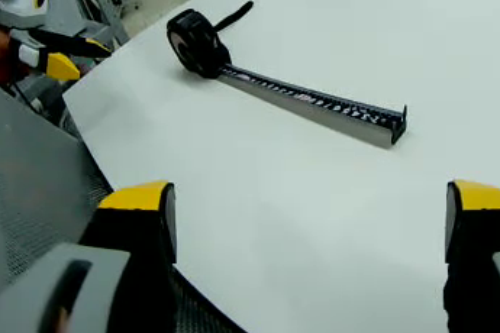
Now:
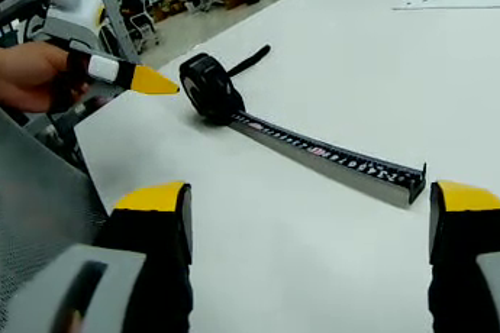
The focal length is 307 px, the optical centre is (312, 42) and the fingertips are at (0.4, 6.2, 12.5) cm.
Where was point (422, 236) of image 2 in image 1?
[407, 184]
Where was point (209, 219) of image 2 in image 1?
[202, 169]
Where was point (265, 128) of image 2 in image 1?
[252, 78]
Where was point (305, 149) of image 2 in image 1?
[291, 96]
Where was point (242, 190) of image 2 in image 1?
[233, 139]
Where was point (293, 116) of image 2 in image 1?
[278, 66]
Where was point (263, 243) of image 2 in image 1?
[255, 189]
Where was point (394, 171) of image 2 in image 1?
[377, 113]
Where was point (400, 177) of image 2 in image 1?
[382, 118]
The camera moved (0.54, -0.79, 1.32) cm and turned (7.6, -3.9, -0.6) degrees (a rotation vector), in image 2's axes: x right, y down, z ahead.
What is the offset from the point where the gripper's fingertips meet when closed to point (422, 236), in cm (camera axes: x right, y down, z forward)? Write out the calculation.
In image 1: (407, 184)
Lens distortion: too large to triangulate
Depth by eye ≈ 16.4 cm
Right of the camera ≈ 7.3 cm
Down from the camera ≈ 12.8 cm
Offset = (right, down, depth) − fingertips = (7.3, 12.8, 16.4) − (0.4, 6.2, 12.5) = (6.9, 6.6, 3.9) cm
If I closed now, would that point be between the fingertips? no
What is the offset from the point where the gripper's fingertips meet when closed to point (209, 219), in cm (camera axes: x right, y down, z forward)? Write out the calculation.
In image 1: (202, 169)
Lens distortion: too large to triangulate
Depth by eye ≈ 22.6 cm
Right of the camera ≈ -9.0 cm
Down from the camera ≈ 15.5 cm
Offset = (right, down, depth) − fingertips = (-9.0, 15.5, 22.6) − (0.4, 6.2, 12.5) = (-9.4, 9.3, 10.1) cm
If I closed now, would that point be between the fingertips? no
